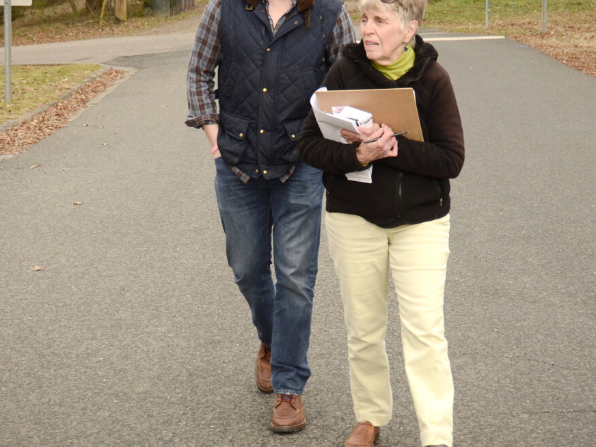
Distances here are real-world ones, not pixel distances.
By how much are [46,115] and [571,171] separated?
694 centimetres

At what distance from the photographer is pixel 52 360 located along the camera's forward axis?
4986mm

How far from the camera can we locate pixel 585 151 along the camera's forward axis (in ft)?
32.7

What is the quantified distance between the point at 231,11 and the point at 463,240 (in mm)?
3367

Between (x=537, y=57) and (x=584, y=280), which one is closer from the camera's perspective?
(x=584, y=280)

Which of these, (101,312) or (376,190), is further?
(101,312)

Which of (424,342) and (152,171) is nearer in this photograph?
(424,342)

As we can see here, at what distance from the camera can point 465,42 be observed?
20.6m

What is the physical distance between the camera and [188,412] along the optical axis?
4339mm

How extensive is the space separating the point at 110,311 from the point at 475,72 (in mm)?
11308

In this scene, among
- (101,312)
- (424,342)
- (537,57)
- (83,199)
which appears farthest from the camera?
(537,57)

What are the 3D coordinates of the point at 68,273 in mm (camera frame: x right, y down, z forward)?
(-1406, 302, 6456)

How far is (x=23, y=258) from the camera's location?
6807 millimetres

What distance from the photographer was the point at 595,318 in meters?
5.42

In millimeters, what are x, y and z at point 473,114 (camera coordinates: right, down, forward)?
(2048, -1273, 12189)

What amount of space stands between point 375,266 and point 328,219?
9.7 inches

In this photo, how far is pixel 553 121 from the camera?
38.2 ft

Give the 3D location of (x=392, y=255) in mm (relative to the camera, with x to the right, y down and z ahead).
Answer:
(338, 113, 3746)

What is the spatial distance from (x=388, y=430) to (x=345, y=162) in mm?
1154

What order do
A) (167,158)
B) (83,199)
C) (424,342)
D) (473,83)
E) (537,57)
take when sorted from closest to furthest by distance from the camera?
(424,342)
(83,199)
(167,158)
(473,83)
(537,57)

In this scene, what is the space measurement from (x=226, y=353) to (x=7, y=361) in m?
1.03

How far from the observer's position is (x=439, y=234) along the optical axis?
12.2ft

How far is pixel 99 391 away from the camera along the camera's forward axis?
15.1 feet
